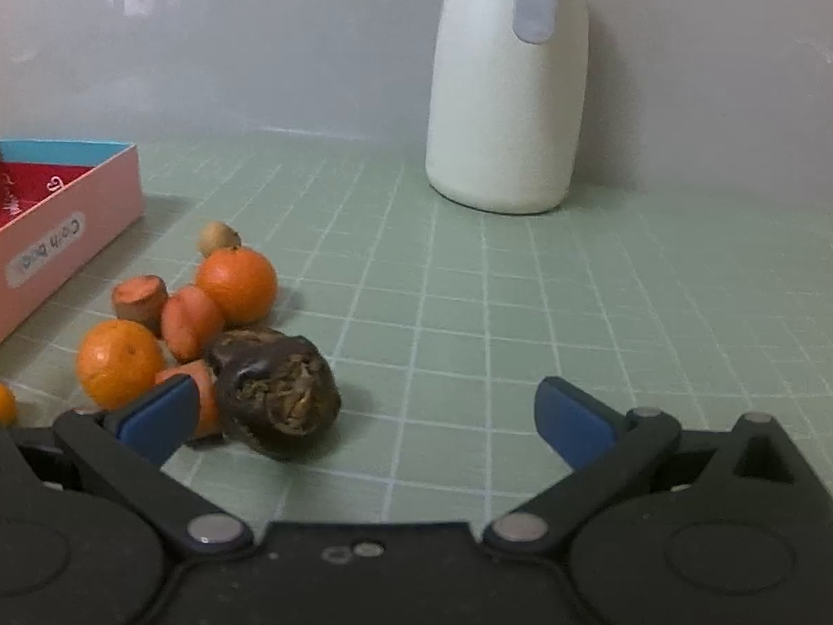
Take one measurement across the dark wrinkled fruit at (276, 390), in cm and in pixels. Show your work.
True size ≈ 4.5 cm
Endpoints: (216, 404), (334, 378)
Size in the image = √((334 − 216)² + (404 − 378)²) = 121 px
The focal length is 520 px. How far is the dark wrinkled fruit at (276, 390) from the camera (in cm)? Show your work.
Depth = focal length × true size ÷ size in the image = 520 × 4.5 ÷ 121 = 19.3 cm
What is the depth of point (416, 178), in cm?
48.3
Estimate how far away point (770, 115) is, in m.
0.430
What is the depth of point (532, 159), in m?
0.393
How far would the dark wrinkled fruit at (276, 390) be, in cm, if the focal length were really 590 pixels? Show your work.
Depth = focal length × true size ÷ size in the image = 590 × 4.5 ÷ 121 = 21.9 cm
